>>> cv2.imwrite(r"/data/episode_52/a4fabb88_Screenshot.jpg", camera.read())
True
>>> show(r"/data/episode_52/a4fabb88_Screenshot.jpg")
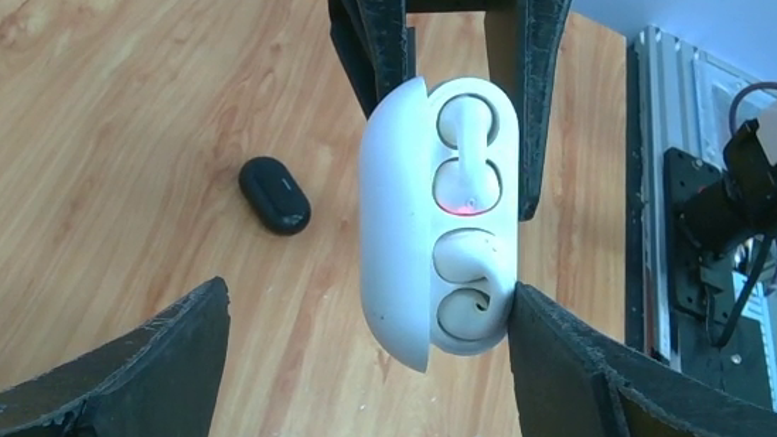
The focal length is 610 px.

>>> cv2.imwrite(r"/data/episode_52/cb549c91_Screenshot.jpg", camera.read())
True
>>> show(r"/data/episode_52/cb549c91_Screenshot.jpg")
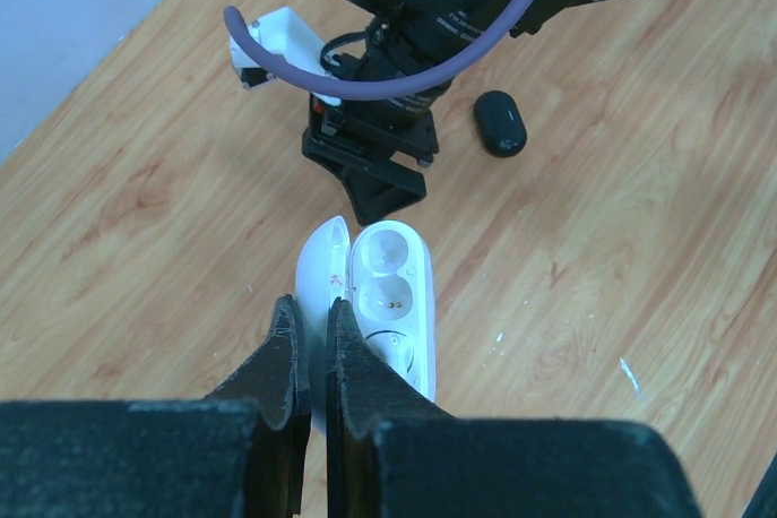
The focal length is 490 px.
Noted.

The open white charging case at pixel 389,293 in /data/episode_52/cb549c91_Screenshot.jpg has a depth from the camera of 5.3 inches.
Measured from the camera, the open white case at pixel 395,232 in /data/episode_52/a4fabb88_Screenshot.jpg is 5.1 inches away.
